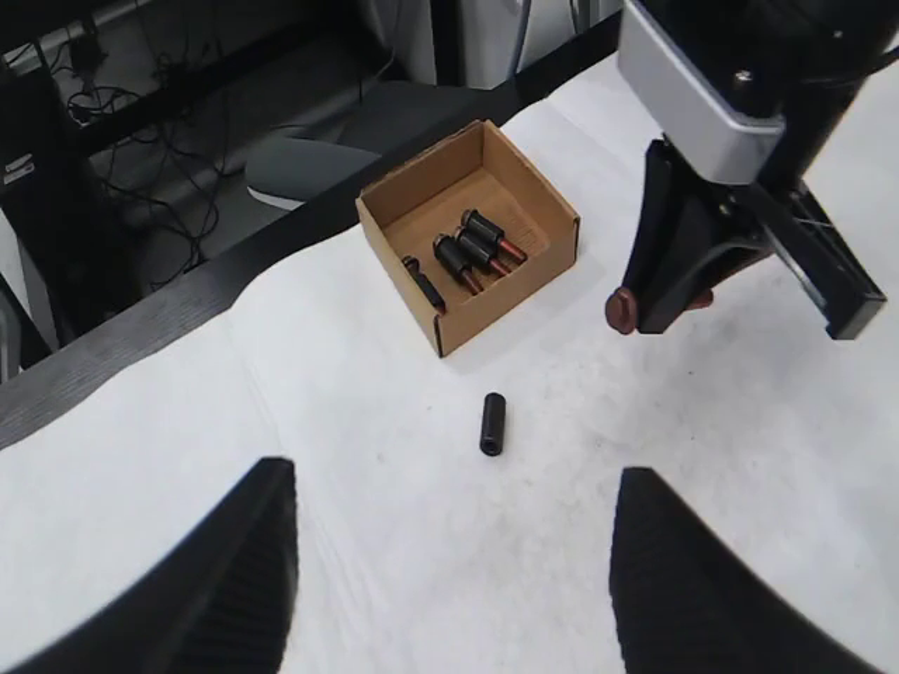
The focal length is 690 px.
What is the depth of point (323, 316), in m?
0.570
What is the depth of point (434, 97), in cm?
120.0
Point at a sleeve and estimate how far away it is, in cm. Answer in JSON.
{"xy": [495, 423], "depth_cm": 46.4}
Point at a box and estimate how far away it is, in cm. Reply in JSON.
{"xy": [506, 302], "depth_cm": 53.3}
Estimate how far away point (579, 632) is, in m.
0.390
